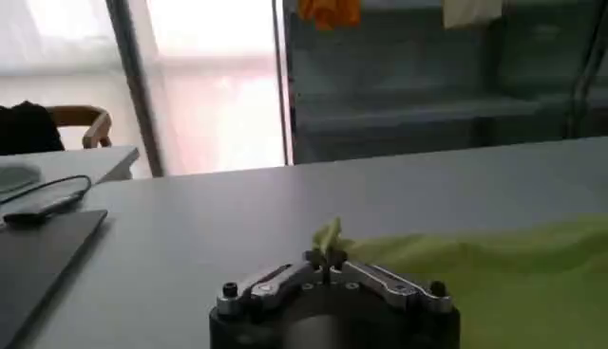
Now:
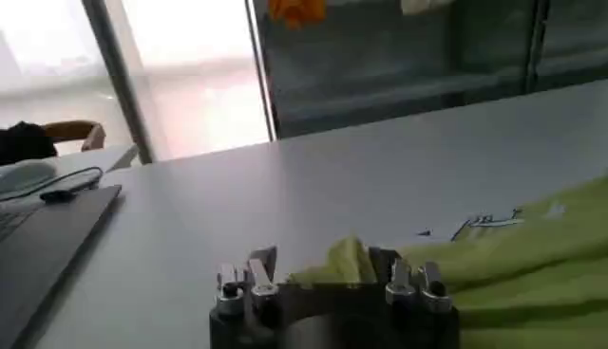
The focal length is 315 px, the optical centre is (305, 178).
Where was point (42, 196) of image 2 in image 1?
[5, 218]
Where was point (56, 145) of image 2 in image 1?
[60, 129]
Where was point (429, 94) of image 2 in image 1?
[464, 117]
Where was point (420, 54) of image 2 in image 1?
[454, 70]
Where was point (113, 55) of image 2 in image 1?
[129, 40]
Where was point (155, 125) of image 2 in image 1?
[165, 117]
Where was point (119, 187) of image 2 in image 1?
[104, 213]
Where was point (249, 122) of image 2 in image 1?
[263, 124]
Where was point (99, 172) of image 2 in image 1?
[87, 183]
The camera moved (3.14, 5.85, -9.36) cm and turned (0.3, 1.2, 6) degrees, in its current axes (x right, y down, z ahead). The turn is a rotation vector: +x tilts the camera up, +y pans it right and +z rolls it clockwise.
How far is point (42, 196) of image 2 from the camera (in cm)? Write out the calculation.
Same point in image 1: (5, 218)
Lens distortion: small
Corrected for the turn = (5, 218) rotated by (-0.3, -1.2, -6) degrees = (-2, 253)
Parallax in y = 253 - 196 = 57 px
Pixels from centre = 253 - 178 = 75 px
Depth = (focal length * move down - pixels from centre * move ahead) / parallax = (315 * 5.85 - 75 * (-9.36)) / 57 = (1842.75 - (-702)) / 57 = 2544.75 / 57 = 44.6 cm
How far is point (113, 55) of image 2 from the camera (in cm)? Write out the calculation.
Same point in image 1: (129, 40)
Lens distortion: small
Corrected for the turn = (129, 40) rotated by (-0.3, -1.2, -6) degrees = (107, 60)
Parallax in x = 107 - 113 = -6 px, too small to triangulate
Depth ≈ 150.6 cm
